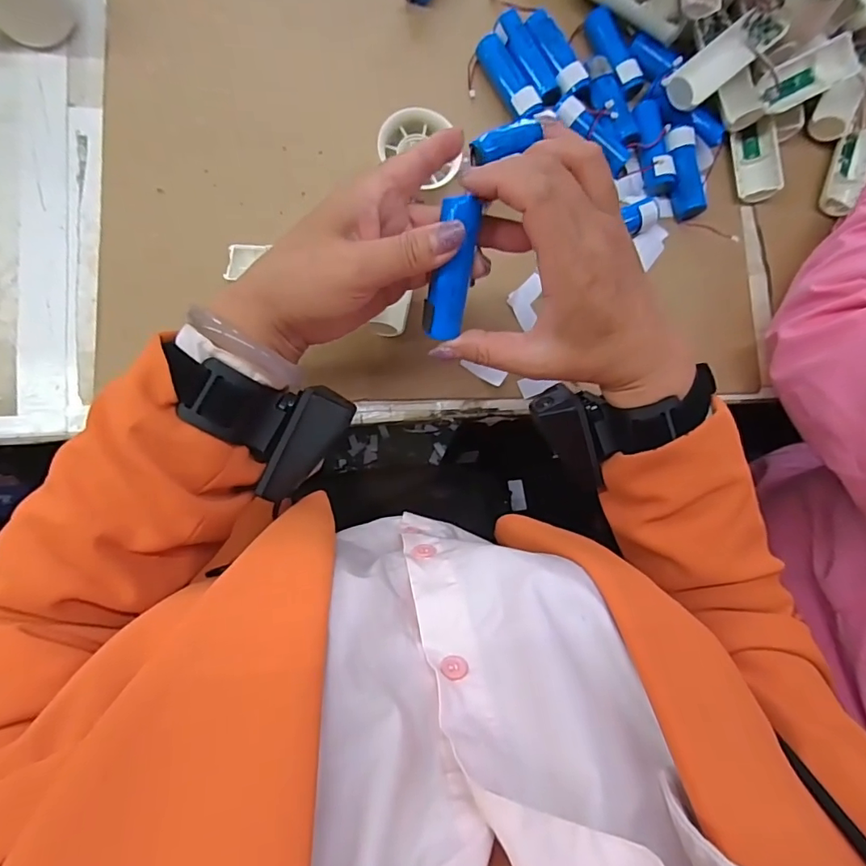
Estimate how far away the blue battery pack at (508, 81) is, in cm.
40.7
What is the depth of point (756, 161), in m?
0.421
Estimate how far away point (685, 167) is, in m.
0.411
